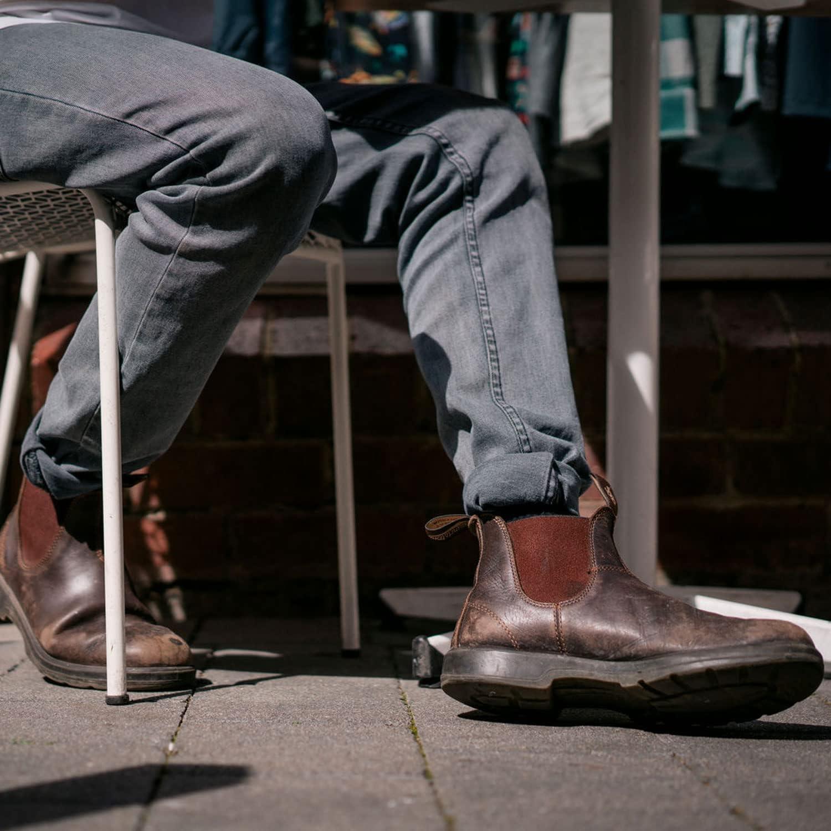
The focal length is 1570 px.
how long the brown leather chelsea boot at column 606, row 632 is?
About 0.33 m, I think.

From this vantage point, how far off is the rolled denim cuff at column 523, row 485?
Looks like 1.27 m.

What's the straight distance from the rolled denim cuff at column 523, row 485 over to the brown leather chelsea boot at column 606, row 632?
That's roughly 0.14 m.

